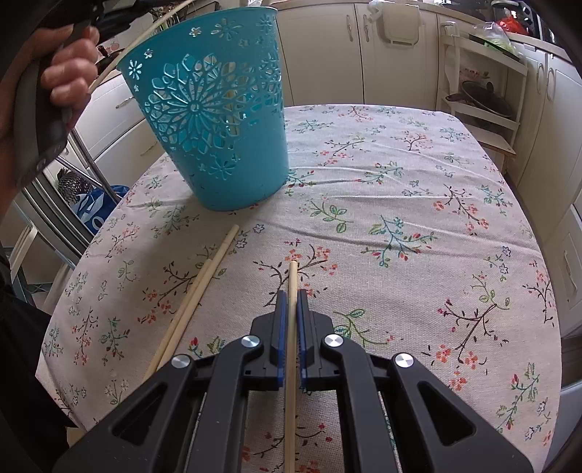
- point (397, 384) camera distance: 0.06 m
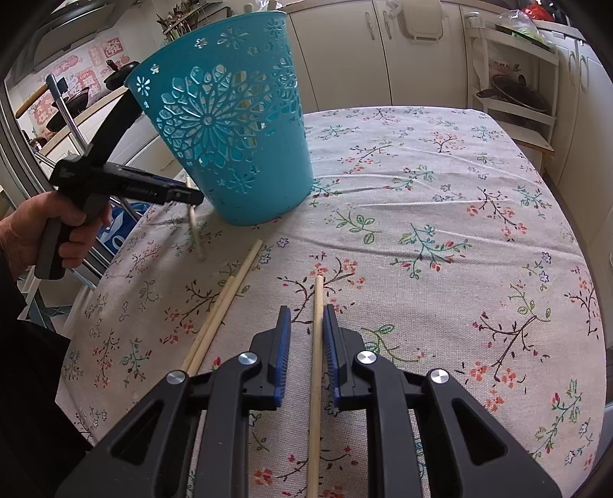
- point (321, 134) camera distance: 0.28 m
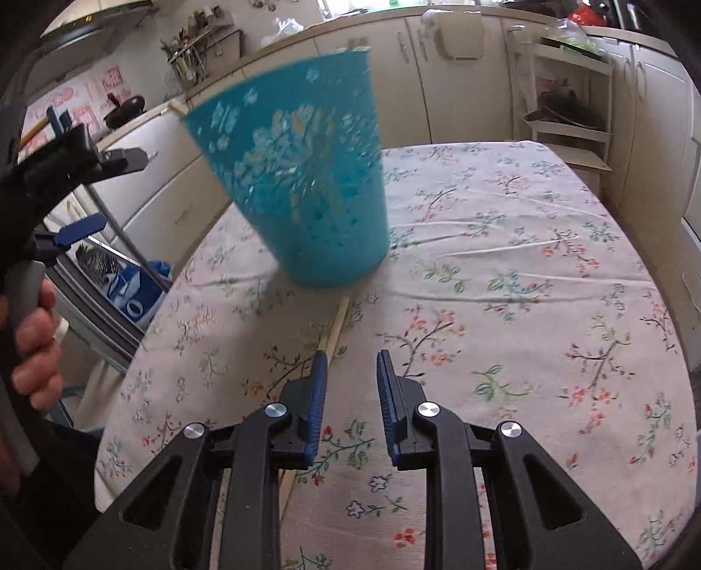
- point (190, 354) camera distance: 0.20 m
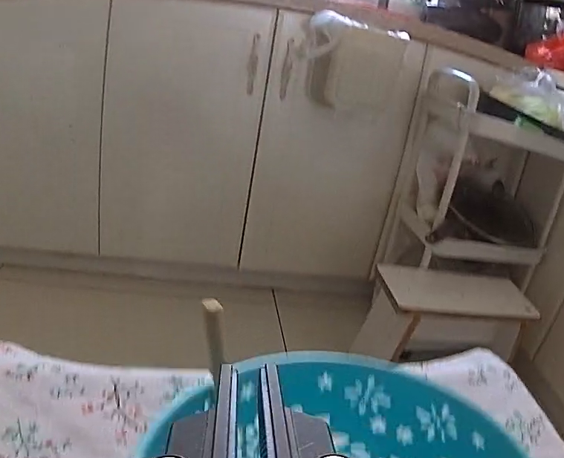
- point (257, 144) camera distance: 1.07 m
